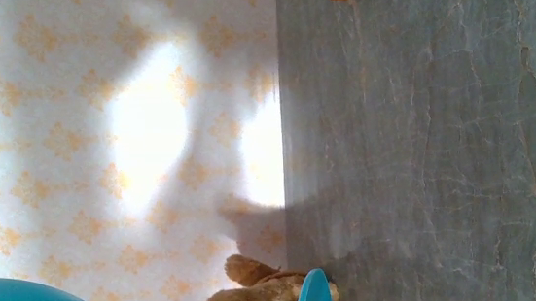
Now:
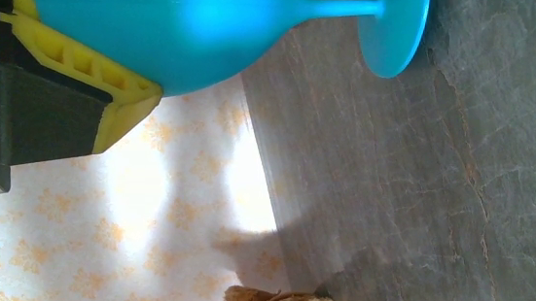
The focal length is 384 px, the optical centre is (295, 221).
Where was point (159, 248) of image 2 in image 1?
[164, 203]
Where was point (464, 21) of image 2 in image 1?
out of view
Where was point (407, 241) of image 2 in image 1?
[441, 241]
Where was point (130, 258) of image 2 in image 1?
[133, 209]
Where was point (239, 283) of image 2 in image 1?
[239, 252]
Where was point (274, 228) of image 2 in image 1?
[282, 204]
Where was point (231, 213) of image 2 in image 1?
[242, 180]
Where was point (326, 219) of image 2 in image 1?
[347, 205]
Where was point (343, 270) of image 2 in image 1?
[356, 258]
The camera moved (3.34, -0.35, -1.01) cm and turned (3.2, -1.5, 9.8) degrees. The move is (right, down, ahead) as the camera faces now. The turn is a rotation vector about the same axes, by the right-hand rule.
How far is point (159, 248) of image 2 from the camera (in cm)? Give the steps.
Same point in image 1: (164, 203)
Lens distortion: small
Corrected for the turn = (164, 203) rotated by (-3.2, 1.5, -9.8) degrees = (176, 246)
Shift in x = 176 - 159 = 17 px
Pixels from centre = 176 - 295 = -119 px
Depth = (focal length × move right - pixels from centre × move ahead) / shift = (384 × 3.34 - (-119) × (-1.01)) / 17 = (1282.56 - 120.19) / 17 = 1162.37 / 17 = 68.4 cm
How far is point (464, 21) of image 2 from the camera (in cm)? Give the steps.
Same point in image 1: out of view, so can't triangulate
Depth by eye ≈ 17.6 cm
